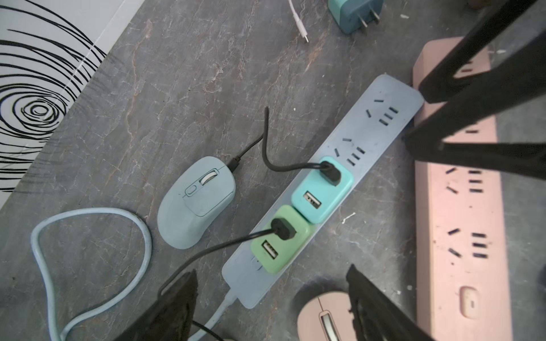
<question>For this image, determine the depth of pixel 169,16. A rough figure will do.</question>
<answer>~31 centimeters</answer>
<question>Along the viewing direction, how far away is pixel 78,315? A rough figure will do.</question>
<answer>~25 centimeters</answer>
<question>Along the viewing direction, how far away is pixel 346,171? A rough figure will do.</question>
<answer>~12 centimeters</answer>
<question>Need depth of pixel 400,267 from the camera. A rough figure will do.</question>
<answer>~17 centimeters</answer>
<question>How far from the camera would you say pixel 277,14 is? A rough figure will do.</question>
<answer>~25 centimeters</answer>
<question>Report the depth value at pixel 478,137. A rough figure will do.</question>
<answer>~14 centimeters</answer>
<question>How far are pixel 169,16 and pixel 346,171 from each other? A rough figure will do.</question>
<answer>~36 centimeters</answer>
